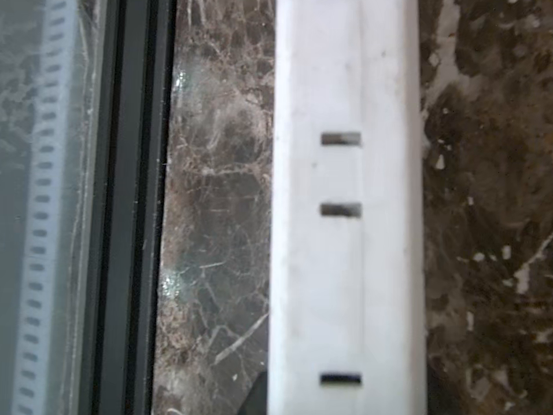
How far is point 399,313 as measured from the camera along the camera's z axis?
0.223 ft

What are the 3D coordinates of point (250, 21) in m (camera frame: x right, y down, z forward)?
(-0.013, -0.095, 0.211)

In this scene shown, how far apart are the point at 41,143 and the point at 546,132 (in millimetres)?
321

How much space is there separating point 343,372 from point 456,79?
12.7 centimetres

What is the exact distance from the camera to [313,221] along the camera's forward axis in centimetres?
7.1

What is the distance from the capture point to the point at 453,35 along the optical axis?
149mm

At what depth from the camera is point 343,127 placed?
0.230 ft

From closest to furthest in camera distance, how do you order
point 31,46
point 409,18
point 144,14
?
1. point 409,18
2. point 144,14
3. point 31,46

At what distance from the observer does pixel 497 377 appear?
0.142m

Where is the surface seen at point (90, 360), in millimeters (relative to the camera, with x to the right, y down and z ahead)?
(-111, 87, 275)

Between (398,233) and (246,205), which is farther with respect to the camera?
(246,205)

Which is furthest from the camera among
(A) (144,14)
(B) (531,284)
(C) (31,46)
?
(C) (31,46)

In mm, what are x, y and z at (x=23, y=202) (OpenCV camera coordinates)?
(-178, -5, 320)

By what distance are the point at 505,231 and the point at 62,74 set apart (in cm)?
30.0

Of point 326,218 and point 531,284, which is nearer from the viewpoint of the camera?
point 326,218

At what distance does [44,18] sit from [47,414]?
0.843 ft

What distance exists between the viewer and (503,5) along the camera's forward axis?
137 millimetres

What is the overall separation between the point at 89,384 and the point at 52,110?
0.174 metres

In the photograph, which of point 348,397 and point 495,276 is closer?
point 348,397

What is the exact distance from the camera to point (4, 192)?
0.335 meters

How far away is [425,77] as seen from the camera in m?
0.156

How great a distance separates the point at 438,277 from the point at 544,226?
0.045 metres

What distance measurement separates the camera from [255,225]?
208 millimetres
